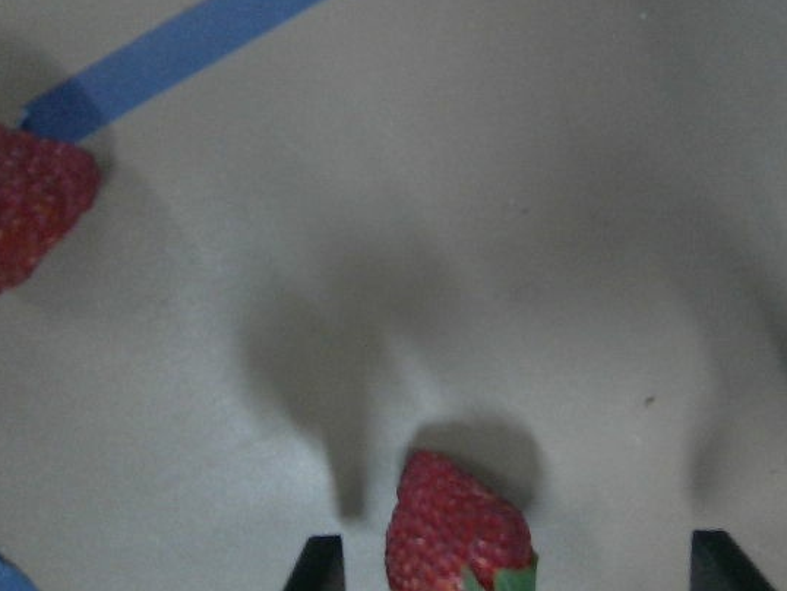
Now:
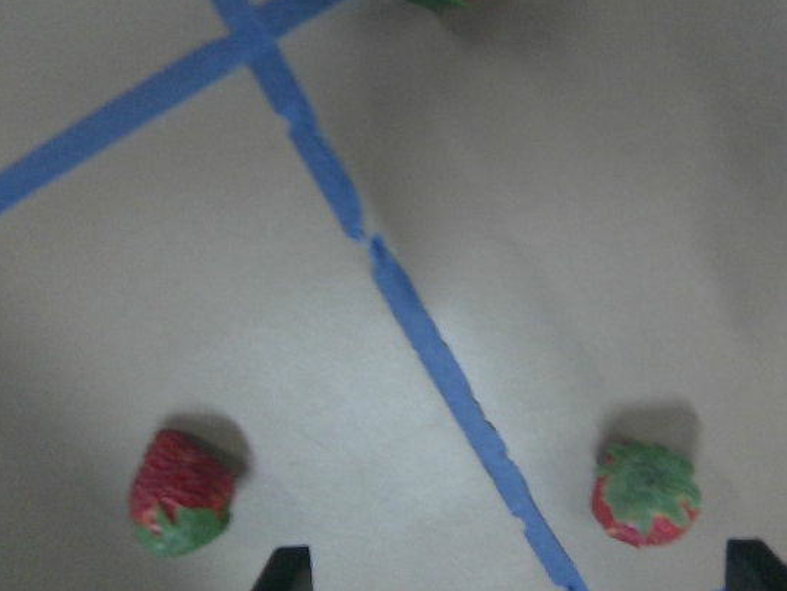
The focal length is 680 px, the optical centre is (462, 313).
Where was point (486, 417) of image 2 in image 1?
out of view
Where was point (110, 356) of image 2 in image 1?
out of view
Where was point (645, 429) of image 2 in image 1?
out of view
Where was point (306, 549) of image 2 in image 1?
on the gripper
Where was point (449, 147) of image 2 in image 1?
[62, 435]
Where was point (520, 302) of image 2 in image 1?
out of view
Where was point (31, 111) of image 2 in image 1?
out of view
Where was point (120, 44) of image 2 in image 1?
out of view
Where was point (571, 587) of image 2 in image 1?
out of view
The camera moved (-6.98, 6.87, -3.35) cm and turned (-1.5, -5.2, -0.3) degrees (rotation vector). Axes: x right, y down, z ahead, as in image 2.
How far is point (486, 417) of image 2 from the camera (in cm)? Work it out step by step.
Same point in image 1: out of view, so can't triangulate
Estimated depth ≈ 21.7 cm
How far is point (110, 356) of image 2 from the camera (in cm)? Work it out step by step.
Same point in image 1: out of view, so can't triangulate
Estimated depth ≈ 21.4 cm
